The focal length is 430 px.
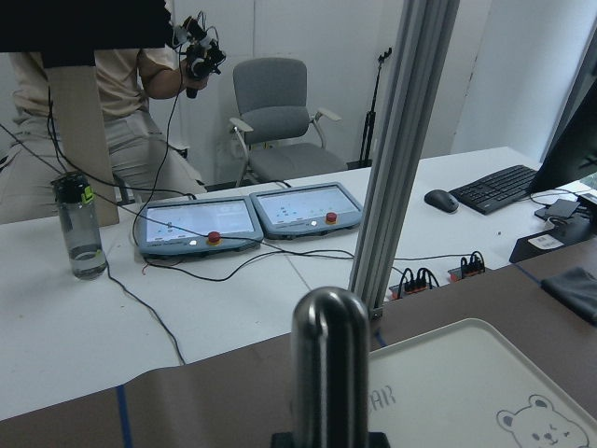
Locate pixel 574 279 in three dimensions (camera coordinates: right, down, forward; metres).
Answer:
(0.529, 0.102, 0.831)

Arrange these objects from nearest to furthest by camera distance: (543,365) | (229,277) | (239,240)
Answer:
1. (543,365)
2. (229,277)
3. (239,240)

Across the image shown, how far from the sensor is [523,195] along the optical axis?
49.37 inches

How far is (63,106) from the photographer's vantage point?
85.7 centimetres

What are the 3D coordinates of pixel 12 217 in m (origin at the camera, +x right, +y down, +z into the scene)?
(-0.697, -0.021, 1.052)

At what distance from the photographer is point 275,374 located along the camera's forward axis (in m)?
0.627

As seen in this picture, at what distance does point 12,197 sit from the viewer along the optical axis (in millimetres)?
1078

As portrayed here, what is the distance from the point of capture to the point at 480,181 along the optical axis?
1297 mm

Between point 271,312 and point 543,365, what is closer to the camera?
point 543,365

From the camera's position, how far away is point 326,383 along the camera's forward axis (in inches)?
4.17

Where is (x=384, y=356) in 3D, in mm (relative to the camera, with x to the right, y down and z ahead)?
(132, 199, 665)

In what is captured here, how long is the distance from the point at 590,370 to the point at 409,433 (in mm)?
334

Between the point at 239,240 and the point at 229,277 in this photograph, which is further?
the point at 239,240

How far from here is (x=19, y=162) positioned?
112.8cm

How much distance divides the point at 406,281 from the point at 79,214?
2.012 ft

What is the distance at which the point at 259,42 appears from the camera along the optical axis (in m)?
2.327

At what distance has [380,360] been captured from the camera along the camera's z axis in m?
0.657

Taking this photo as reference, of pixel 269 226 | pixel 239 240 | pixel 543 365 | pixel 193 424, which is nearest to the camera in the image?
pixel 193 424

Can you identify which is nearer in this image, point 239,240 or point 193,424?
point 193,424

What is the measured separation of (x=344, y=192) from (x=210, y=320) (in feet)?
1.740

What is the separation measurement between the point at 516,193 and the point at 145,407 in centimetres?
112.4

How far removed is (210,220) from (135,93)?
560 mm

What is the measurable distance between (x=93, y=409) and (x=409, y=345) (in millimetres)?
460
